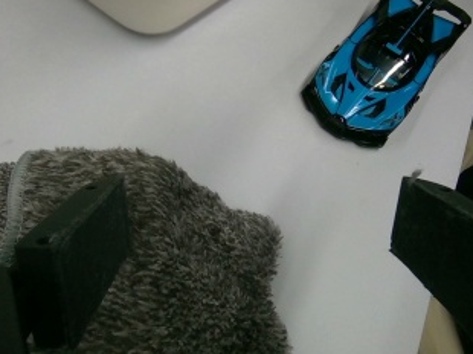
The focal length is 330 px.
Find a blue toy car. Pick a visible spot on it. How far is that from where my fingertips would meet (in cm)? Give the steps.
Where the fingertips would meet: at (260, 192), depth: about 11.4 cm
Blue toy car: at (363, 89), depth: about 22.0 cm
Forward = object depth - fingertip depth = 22.0 - 11.4 = 10.6 cm
Right of the fingertips: about 7.8 cm
Down from the fingertips: about -6.2 cm
Total distance = sqrt(forward^2 + right^2 + down^2) = sqrt(10.6^2 + 7.8^2 + (-6.2)^2) = 14.5 cm
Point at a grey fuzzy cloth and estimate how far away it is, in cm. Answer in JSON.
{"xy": [188, 302], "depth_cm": 11.7}
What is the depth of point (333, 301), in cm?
17.9
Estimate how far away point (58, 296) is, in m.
0.06
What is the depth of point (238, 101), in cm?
23.0
